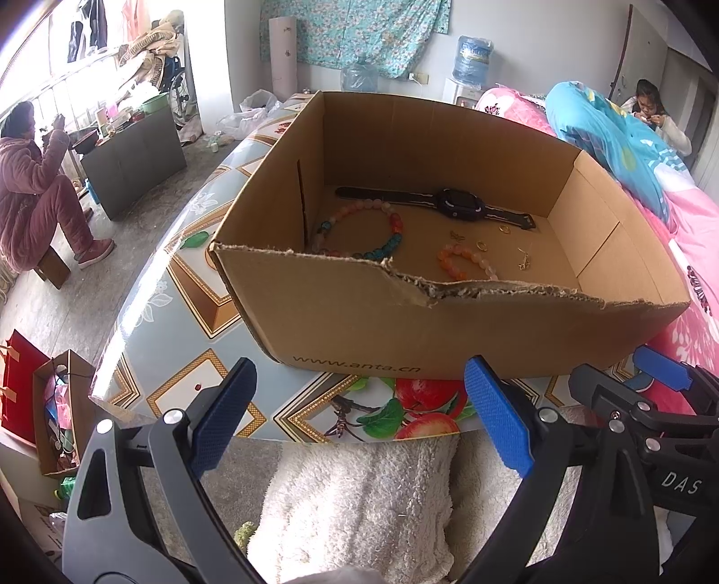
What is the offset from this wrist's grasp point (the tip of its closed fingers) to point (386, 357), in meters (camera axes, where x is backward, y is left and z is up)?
(-0.013, -0.013, -0.003)

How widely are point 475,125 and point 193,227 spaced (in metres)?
0.316

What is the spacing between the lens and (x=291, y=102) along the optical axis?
51.2cm

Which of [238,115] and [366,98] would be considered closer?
[366,98]

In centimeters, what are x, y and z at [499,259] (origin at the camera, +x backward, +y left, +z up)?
(-25.2, -13.8, 2.6)

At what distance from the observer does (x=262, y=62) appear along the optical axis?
1.427 metres

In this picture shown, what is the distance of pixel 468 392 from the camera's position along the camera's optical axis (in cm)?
10.5

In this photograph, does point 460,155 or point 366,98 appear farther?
point 460,155

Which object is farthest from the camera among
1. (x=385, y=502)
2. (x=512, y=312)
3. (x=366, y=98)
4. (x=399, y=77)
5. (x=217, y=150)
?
(x=399, y=77)

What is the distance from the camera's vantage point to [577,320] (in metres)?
0.104

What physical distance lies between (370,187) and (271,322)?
0.240 metres

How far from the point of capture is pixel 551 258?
0.261 m

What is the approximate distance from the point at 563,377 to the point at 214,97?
2045mm

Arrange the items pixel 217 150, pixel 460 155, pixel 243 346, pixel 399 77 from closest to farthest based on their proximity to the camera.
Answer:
pixel 243 346 → pixel 460 155 → pixel 217 150 → pixel 399 77

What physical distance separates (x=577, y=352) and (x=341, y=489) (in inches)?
6.99

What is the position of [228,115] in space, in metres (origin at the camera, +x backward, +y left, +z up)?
(-1.356, 0.841, 1.080)

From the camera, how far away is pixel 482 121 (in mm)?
231

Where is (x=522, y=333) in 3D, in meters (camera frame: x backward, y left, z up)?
(-0.114, -0.076, -0.022)

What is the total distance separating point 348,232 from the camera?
0.265 metres

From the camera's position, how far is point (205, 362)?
0.554 ft

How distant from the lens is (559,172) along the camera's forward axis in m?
0.252

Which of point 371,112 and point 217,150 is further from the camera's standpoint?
point 217,150

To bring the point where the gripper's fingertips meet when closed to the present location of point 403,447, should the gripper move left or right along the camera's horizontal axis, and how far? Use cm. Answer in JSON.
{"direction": "right", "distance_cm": 2.8}

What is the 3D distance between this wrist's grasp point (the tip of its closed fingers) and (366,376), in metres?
0.051

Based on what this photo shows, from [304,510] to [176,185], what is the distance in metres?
1.502

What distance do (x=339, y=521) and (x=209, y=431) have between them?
12.6cm

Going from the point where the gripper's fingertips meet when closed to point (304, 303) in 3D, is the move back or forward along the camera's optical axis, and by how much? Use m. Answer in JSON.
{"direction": "back", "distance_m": 0.026}
